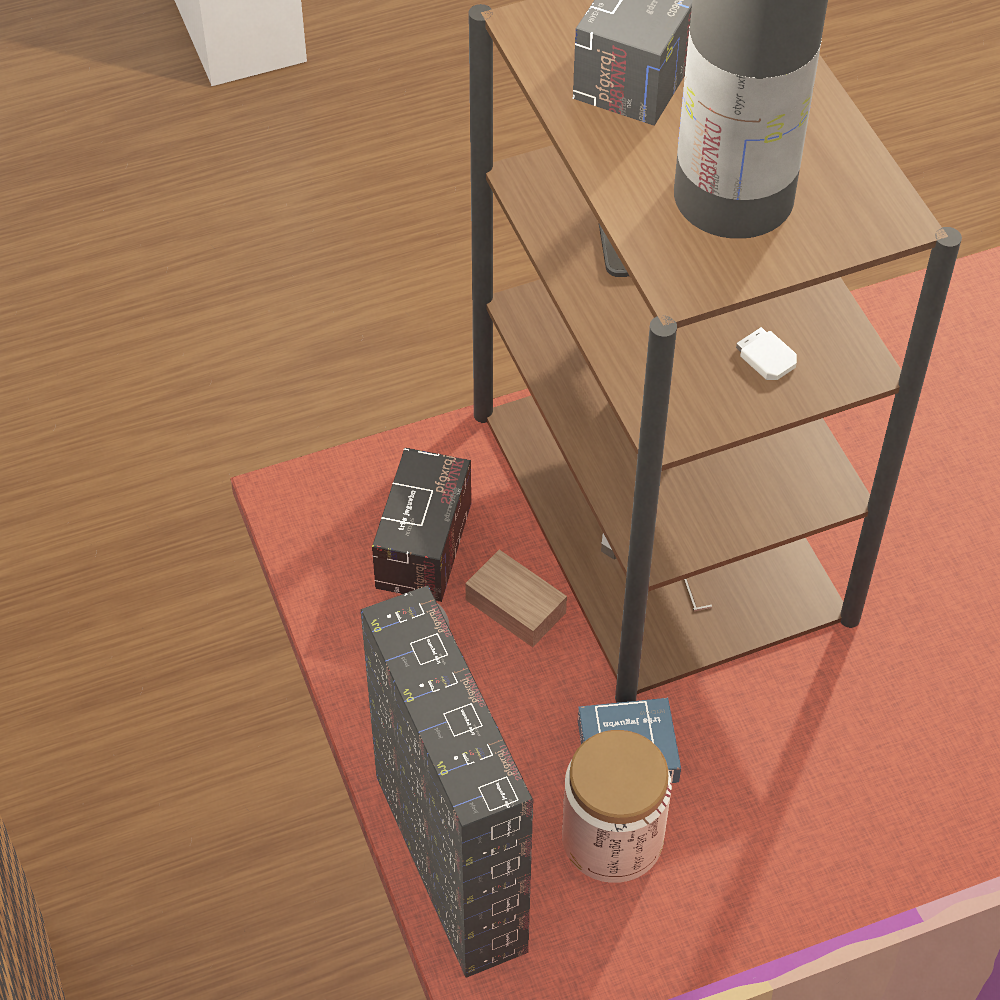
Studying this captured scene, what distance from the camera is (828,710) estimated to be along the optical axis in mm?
1874

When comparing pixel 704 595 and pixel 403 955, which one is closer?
pixel 704 595

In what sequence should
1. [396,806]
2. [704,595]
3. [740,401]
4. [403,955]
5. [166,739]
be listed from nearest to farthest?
[740,401], [396,806], [704,595], [403,955], [166,739]

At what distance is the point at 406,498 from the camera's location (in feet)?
6.301

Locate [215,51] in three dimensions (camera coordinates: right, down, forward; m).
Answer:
(-0.455, -0.717, 3.372)

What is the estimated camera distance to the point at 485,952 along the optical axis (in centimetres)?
170.2

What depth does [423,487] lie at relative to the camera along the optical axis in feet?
6.324

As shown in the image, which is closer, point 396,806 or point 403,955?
point 396,806

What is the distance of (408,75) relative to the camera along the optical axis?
344.8 cm

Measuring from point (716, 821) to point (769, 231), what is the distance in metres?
0.555

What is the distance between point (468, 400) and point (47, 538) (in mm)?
629

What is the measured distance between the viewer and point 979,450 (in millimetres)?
2042

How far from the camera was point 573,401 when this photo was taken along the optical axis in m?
1.852

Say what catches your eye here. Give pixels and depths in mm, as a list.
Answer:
- jar (615, 806): 1685 mm
- box (449, 780): 1526 mm

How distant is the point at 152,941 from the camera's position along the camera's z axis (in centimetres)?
257.2

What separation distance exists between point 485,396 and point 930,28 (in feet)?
5.892

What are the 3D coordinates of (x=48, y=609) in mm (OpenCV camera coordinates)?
(-610, 148, 2849)

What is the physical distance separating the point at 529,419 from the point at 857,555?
14.83 inches
